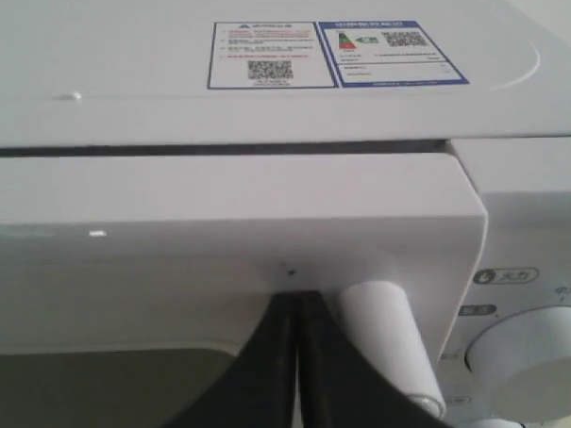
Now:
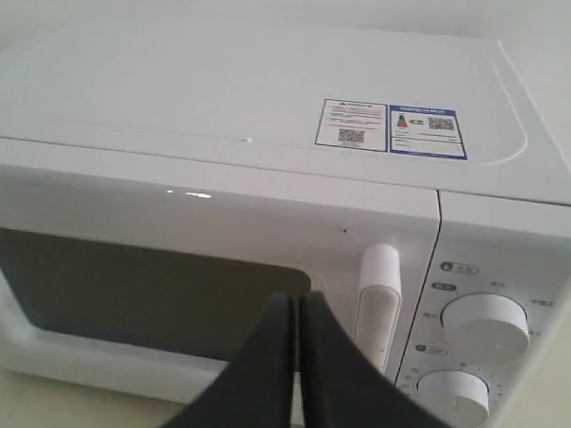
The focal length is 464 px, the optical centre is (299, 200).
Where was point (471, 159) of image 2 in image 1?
[473, 83]
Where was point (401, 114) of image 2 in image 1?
[340, 32]
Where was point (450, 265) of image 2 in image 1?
[491, 274]
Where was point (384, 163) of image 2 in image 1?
[342, 105]
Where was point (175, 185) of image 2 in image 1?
out of view
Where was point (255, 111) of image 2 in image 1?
[90, 49]
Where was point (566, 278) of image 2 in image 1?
out of view
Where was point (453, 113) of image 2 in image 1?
[415, 24]
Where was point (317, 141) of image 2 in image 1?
[211, 84]
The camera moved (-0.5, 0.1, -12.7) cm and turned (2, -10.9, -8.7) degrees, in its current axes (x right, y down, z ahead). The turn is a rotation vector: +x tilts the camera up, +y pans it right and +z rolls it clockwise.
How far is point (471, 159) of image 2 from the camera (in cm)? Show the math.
Match in image 1: (473, 83)
Lens distortion: small
Without the rotation = (473, 83) rotated by (-2, 10.9, 8.7) degrees = (597, 126)
Parallax in x = 597 - 471 = 126 px
Pixels from centre = 597 - 299 = 298 px
Depth = (focal length * move right - pixels from centre * move ahead) / parallax = (464 * (-0.5) - 298 * (-12.7)) / 126 = (-232 - (-3784.6)) / 126 = 3552.6 / 126 = 28.2 cm
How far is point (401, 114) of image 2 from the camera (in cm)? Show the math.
Match in image 1: (340, 32)
Lens distortion: small
Without the rotation = (340, 32) rotated by (-2, 10.9, 8.7) degrees = (455, 59)
Parallax in y = 59 - 114 = -55 px
Pixels from centre = 59 - 200 = -141 px
Depth = (focal length * move down - pixels from centre * move ahead) / parallax = (464 * 0.1 - (-141) * (-12.7)) / (-55) = (46.4 - 1790.7) / (-55) = -1744.3 / (-55) = 31.7 cm
